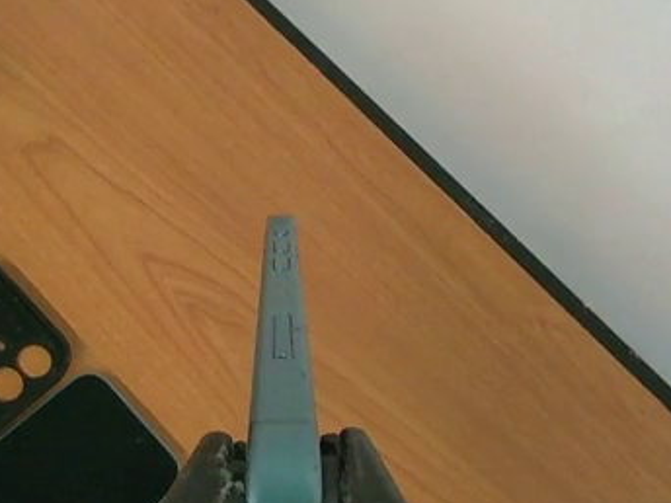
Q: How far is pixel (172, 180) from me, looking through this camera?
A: I'd estimate 0.442 m.
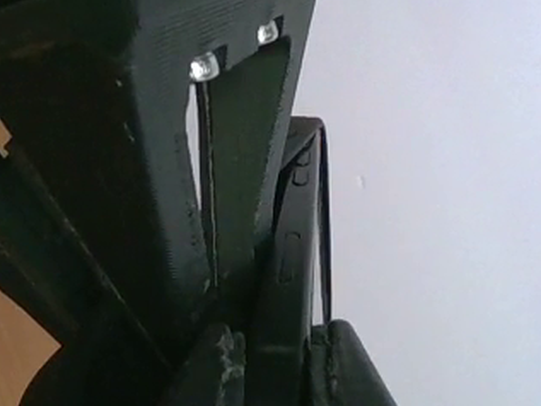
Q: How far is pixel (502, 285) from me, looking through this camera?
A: I'd estimate 0.488 m.
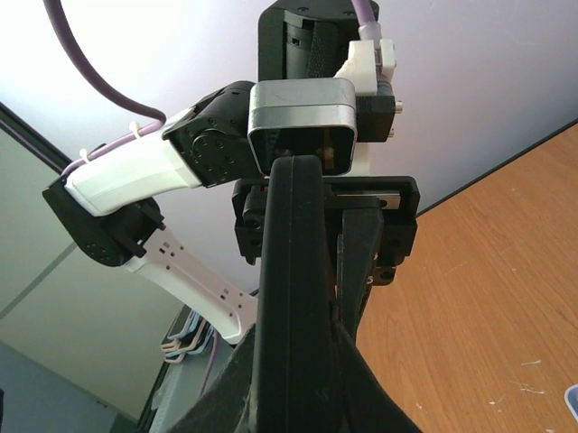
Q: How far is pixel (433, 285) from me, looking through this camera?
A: I'd estimate 0.538 m.
